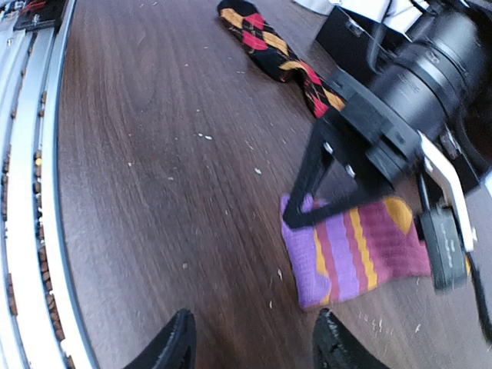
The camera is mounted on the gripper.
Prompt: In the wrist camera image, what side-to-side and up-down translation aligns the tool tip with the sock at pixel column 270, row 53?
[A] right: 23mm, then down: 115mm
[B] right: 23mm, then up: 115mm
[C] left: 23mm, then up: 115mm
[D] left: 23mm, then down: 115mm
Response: [B] right: 23mm, then up: 115mm

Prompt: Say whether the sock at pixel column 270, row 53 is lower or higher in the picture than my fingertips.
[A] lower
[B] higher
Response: [B] higher

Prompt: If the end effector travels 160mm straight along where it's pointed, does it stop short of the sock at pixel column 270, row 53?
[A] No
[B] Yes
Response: [B] Yes

